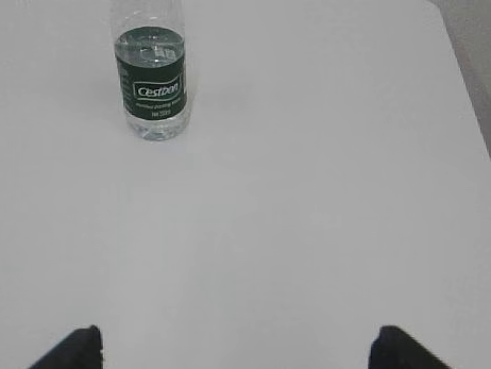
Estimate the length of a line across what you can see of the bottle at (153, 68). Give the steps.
True size ≈ 5.4 cm
Endpoints: (118, 71), (184, 67)
Size in pixels = √((184 - 118)² + (71 - 67)²) = 66 px
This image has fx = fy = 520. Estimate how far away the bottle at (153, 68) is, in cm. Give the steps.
Distance = focal length × true size / size in pixels = 520 × 5.4 / 66 = 42.5 cm
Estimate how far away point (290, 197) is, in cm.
44.6
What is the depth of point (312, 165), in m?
0.471
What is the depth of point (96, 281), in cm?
38.8
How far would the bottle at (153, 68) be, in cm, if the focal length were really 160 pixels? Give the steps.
Distance = focal length × true size / size in pixels = 160 × 5.4 / 66 = 13.1 cm
